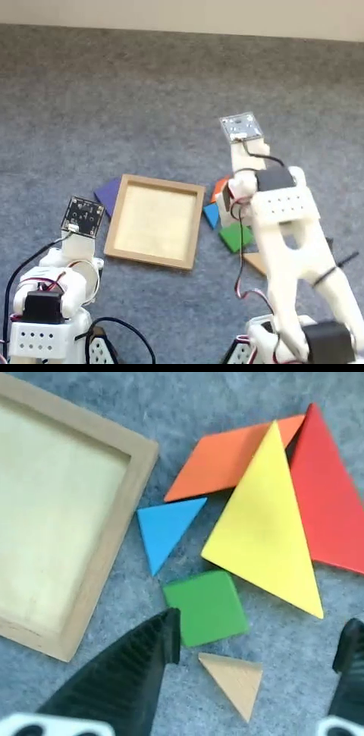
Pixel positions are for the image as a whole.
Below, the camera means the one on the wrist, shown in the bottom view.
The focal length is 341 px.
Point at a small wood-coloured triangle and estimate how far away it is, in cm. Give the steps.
Pixel: (237, 679)
Edge pixels: (221, 689), (256, 663)
Size in the image = sqrt((256 - 221)**2 + (689 - 663)**2) = 44 px
True size ~ 2.3 cm
Distance from the camera = focal length * true size / size in the image = 341 * 2.3 / 44 = 17.8 cm
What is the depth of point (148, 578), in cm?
17.7
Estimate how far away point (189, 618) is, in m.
0.17
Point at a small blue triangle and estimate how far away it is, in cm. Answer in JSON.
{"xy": [166, 527], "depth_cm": 16.5}
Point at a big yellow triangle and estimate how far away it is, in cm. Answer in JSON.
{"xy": [268, 531], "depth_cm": 15.9}
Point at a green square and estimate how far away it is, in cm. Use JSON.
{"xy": [206, 606], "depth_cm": 17.0}
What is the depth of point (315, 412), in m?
0.16
